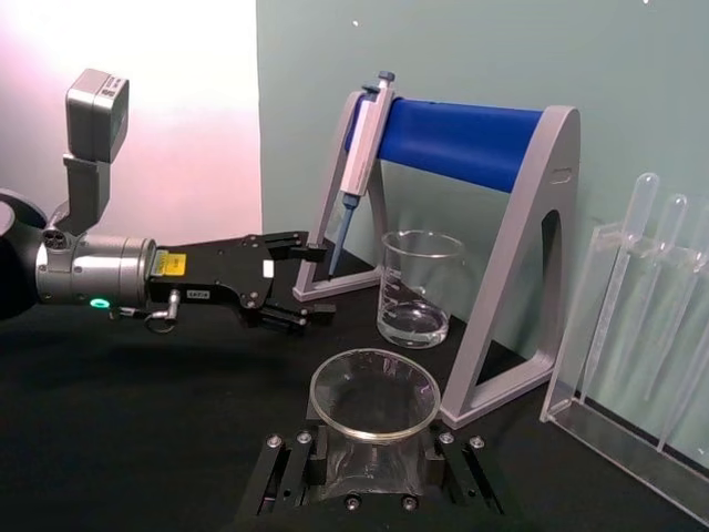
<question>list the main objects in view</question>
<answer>robot arm, gripper, two beakers, pipette, pipette stand, test tubes, rack</answer>
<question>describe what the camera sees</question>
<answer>A gripper holds a clear glass beaker in front of a pipette stand, with another robot arm on the left and a rack of test tubes on the right.</answer>
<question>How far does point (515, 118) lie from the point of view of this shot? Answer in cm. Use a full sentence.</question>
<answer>The camera depth at point (515, 118) is 35.8 centimeters.</answer>
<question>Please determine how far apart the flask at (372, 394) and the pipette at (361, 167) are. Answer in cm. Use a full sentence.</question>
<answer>From the flask at (372, 394) to the pipette at (361, 167) it is 35.0 centimeters.</answer>
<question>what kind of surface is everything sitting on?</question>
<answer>black tabletop</answer>
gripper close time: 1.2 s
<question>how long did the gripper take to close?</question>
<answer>1.2 s</answer>
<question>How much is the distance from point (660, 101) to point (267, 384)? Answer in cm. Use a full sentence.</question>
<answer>The segment joining point (660, 101) and point (267, 384) has a length of 42.0 centimeters.</answer>
